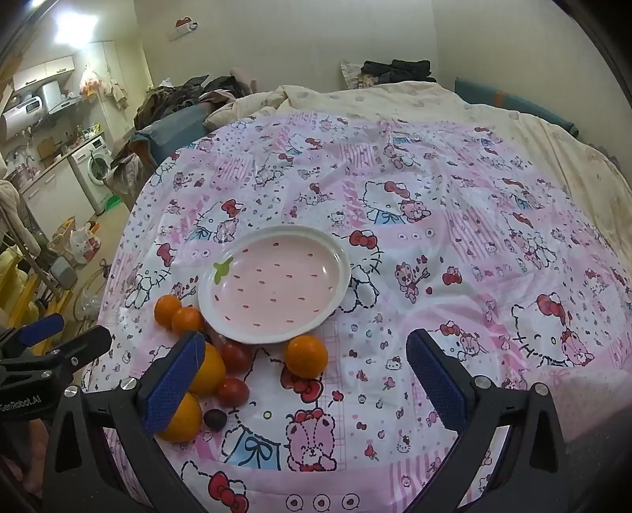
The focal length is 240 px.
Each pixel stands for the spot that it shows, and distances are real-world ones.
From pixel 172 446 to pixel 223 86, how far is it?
147.3 centimetres

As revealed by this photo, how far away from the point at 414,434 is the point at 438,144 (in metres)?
0.66

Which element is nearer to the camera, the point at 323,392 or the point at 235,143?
the point at 323,392

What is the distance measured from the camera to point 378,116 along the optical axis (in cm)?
80.3

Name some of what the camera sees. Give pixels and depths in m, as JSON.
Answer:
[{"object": "bed cover", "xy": [454, 221], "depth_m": 0.329}]

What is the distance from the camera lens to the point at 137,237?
44.7cm

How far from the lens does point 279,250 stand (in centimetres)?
36.9

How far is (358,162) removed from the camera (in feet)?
1.68

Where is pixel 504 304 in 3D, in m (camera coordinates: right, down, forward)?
(0.251, 0.052, 0.231)

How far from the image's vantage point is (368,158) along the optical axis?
518mm

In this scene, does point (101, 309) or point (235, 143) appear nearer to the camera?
point (101, 309)

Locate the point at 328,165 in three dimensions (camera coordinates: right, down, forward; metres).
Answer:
(0.052, -0.228, 0.534)

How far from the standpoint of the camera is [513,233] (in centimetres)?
29.0

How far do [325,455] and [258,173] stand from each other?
0.56 metres

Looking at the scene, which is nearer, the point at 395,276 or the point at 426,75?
the point at 395,276

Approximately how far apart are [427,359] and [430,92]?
53.51 inches

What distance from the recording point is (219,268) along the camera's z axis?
1.113 feet

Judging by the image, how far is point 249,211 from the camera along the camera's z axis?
1.412 feet
